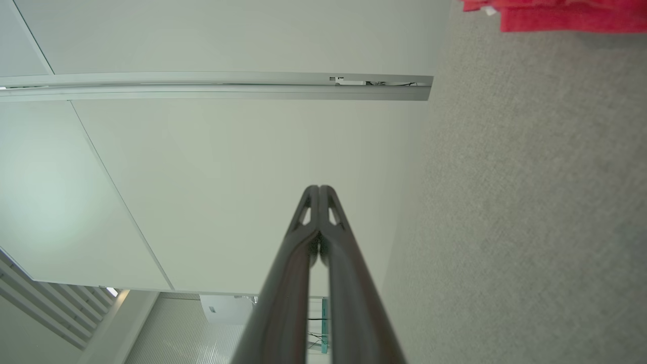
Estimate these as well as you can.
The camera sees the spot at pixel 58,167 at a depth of 823 millimetres.
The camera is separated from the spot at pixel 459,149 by 255 millimetres.
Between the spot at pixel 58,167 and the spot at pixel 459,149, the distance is 1205 millimetres.
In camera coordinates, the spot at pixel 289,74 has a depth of 644 millimetres.
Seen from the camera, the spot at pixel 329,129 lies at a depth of 726 millimetres.
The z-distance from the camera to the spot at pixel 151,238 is 1027 millimetres.
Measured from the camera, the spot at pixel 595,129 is 119 millimetres away.
